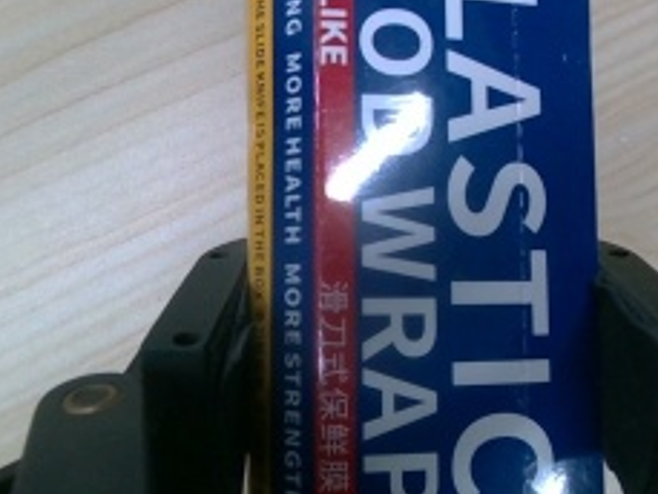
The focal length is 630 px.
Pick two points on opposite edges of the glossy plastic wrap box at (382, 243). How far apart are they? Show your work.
Physical size ≈ 4.8 cm
Edges: (252, 244), (594, 243)
Apparent size = √((594 − 252)² + (244 − 243)²) = 342 px
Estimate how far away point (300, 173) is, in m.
0.09
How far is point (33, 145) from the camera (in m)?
0.17
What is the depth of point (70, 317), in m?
0.17
